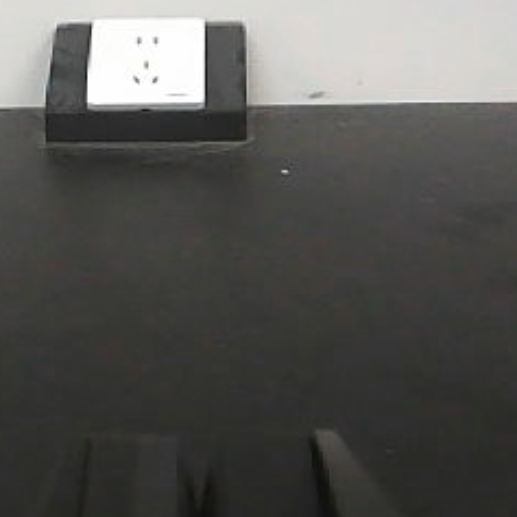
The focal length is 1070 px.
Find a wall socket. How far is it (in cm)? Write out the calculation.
Position in the image: (142, 62)
Edges: (88, 64), (203, 64)
Apparent size = 203 - 88 = 115 px
Physical size ~ 8.5 cm
Depth = focal length * physical size / apparent size = 1070 * 8.5 / 115 = 79.1 cm
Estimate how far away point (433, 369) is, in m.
0.485
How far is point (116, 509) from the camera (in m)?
0.098
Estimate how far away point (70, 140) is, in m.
0.778
